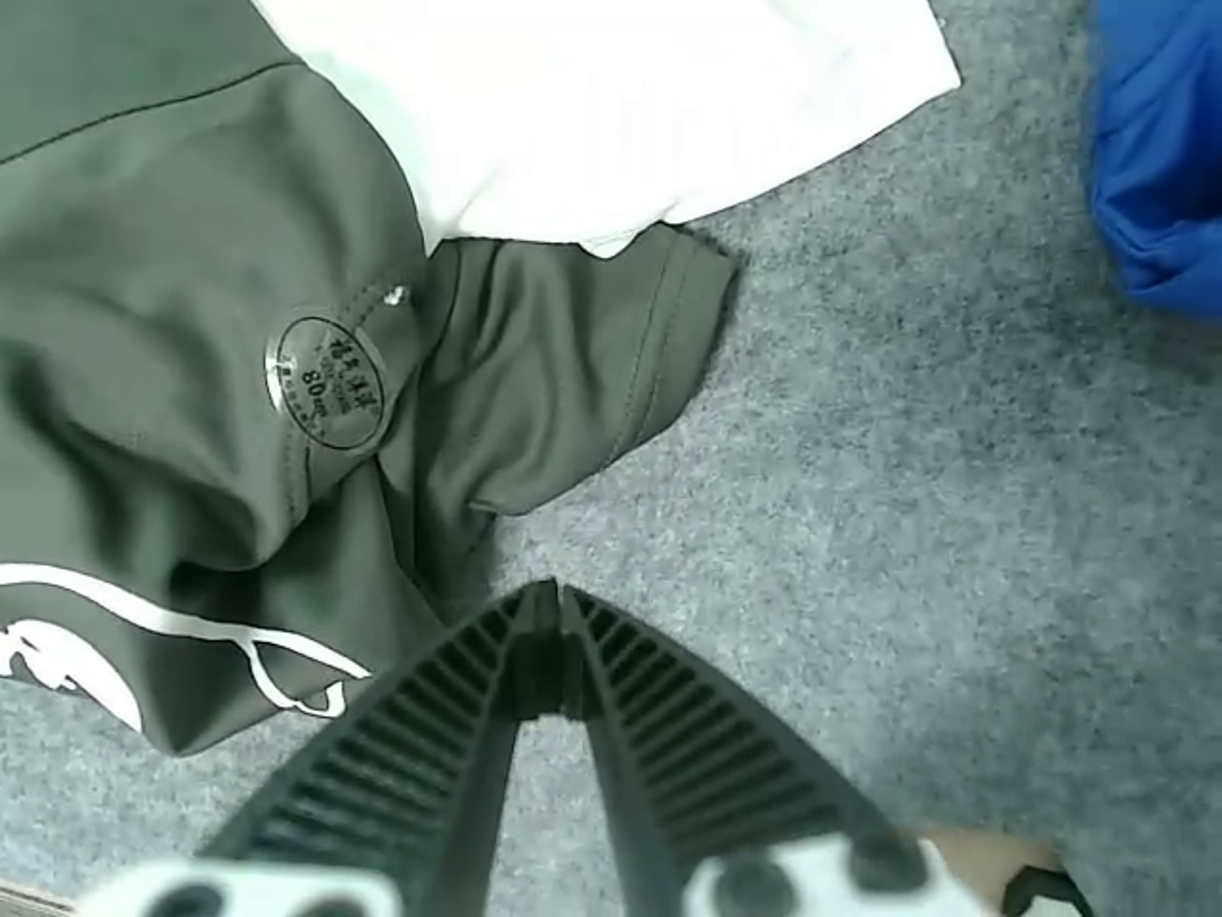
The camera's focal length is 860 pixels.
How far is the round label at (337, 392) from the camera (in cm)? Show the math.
Real span: about 3.0 cm
Opposite edges: (284, 334), (375, 434)
Span in pixels = sqrt((375 - 284)^2 + (434 - 334)^2) = 135 px
Depth = focal length * real span / span in pixels = 860 * 3.0 / 135 = 19.1 cm
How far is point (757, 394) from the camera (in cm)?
23.5
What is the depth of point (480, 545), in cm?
25.1
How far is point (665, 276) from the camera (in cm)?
22.5
